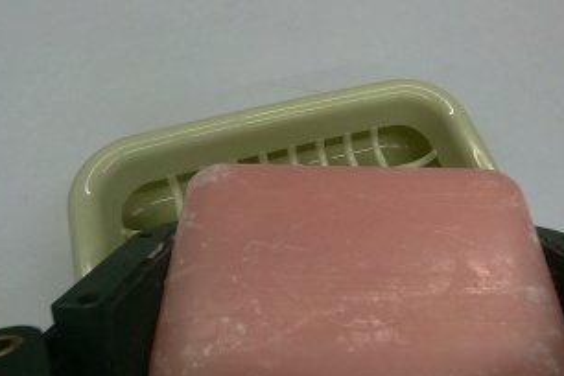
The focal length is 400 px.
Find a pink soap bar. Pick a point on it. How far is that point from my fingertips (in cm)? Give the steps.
Where the fingertips would meet: at (343, 248), depth: about 11.4 cm
Pink soap bar: at (362, 308), depth: about 6.9 cm
Forward = object depth - fingertip depth = 6.9 - 11.4 = -4.5 cm
Right of the fingertips: about -0.1 cm
Down from the fingertips: about 0.7 cm
Straight-line distance = sqrt(forward^2 + right^2 + down^2) = sqrt((-4.5)^2 + (-0.1)^2 + 0.7^2) = 4.6 cm
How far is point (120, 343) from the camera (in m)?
0.065
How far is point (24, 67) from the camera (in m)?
0.165
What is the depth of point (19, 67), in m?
0.165
